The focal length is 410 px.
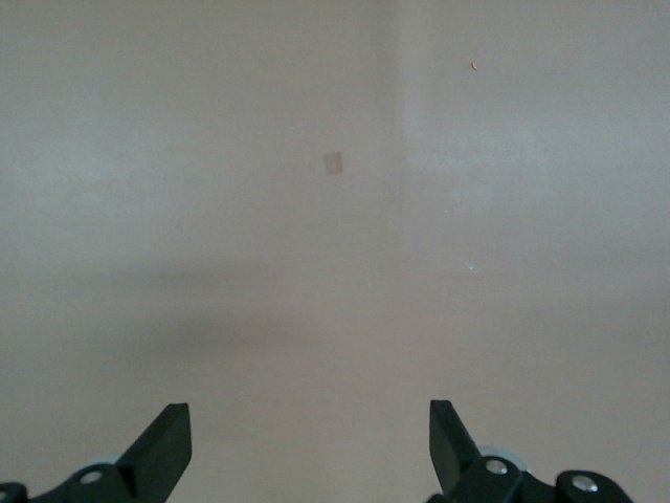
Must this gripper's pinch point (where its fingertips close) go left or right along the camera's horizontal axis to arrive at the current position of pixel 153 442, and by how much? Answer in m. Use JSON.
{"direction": "left", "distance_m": 0.046}

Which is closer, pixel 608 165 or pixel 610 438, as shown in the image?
pixel 608 165

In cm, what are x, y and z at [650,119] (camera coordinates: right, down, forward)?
(43.2, -18.8, 55.6)

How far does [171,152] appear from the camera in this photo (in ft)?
1.838

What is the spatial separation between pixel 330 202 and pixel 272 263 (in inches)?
4.69

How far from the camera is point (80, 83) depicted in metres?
0.548

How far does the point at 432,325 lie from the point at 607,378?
0.279 meters

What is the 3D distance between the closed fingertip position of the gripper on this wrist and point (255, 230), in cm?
43.5

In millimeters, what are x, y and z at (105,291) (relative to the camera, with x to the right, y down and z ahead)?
(-338, 52, 584)

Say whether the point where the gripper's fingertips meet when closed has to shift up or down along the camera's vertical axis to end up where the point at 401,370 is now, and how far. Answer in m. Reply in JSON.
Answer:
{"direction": "down", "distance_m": 0.107}

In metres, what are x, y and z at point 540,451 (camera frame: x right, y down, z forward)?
(0.311, 0.299, 0.617)

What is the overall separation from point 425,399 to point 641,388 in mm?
325

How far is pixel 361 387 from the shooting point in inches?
23.78

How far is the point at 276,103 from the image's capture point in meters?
0.552

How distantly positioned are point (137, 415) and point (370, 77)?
0.598 metres

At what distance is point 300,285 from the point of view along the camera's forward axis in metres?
0.585

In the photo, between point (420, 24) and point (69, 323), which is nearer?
point (420, 24)

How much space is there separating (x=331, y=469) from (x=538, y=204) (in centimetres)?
50.0

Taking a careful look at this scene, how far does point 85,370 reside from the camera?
599mm

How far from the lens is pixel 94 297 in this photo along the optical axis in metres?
0.585

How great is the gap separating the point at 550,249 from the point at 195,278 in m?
0.511

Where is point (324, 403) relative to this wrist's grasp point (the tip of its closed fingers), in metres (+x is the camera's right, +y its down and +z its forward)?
(-0.011, 0.159, 0.443)

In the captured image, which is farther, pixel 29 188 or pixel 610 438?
pixel 610 438

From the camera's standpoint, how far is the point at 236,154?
561 millimetres

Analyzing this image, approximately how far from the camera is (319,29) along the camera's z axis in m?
0.541
